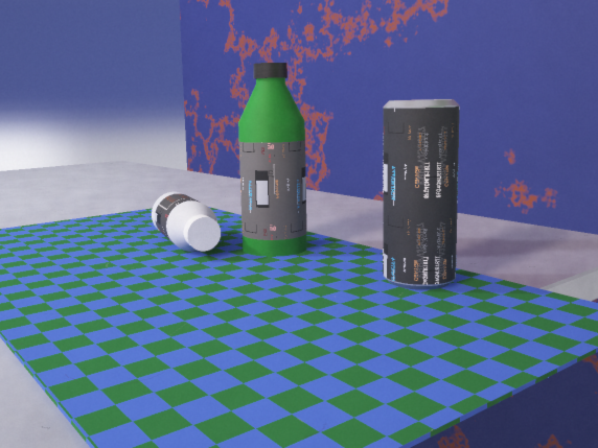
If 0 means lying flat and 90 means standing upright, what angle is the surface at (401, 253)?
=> 90 deg.
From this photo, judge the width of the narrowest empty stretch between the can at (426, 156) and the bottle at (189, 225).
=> 14.9 cm.
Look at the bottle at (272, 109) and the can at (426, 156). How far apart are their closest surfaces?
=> 9.9 cm.
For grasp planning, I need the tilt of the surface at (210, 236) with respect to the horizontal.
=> 90 deg.
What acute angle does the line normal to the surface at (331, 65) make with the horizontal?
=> 0 deg.
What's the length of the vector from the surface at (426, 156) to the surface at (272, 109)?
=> 15.8 cm.
